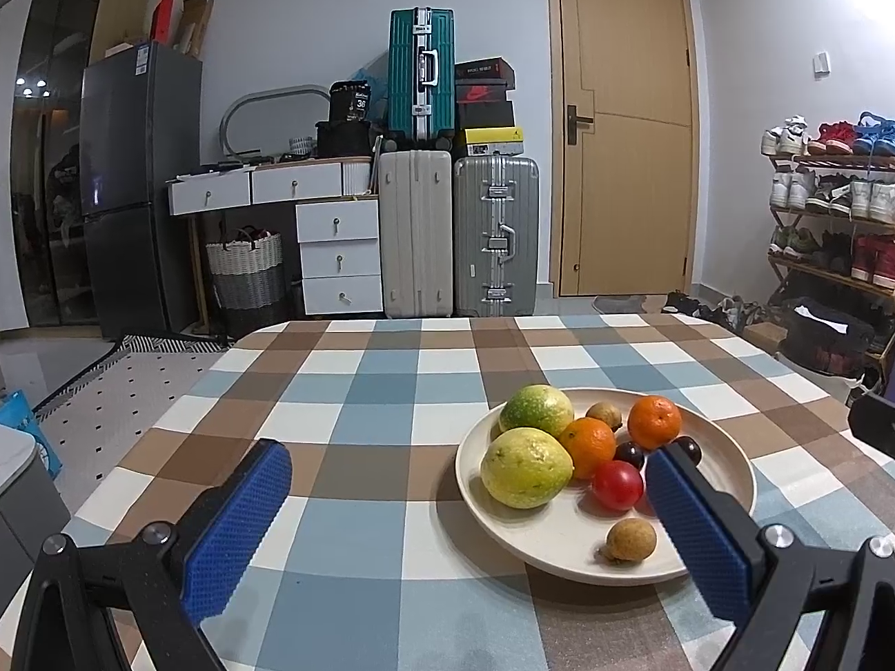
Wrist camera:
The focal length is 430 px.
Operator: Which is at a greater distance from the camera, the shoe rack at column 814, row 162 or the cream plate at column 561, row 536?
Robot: The shoe rack is deeper.
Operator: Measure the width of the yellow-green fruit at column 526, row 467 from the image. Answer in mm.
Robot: My estimate is 48 mm.
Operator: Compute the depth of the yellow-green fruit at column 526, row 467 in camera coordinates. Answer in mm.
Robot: Depth: 220 mm.
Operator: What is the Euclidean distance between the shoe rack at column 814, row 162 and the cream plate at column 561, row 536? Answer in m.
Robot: Best guess: 1.726 m.
